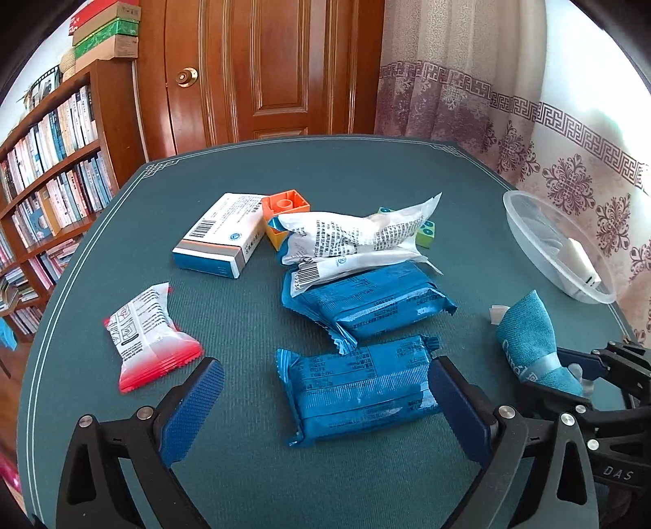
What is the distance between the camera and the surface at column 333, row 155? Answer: About 38.2 cm from the camera.
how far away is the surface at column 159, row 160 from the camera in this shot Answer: Maybe 40.3 cm.
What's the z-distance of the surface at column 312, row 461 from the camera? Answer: Depth: 10.9 cm.
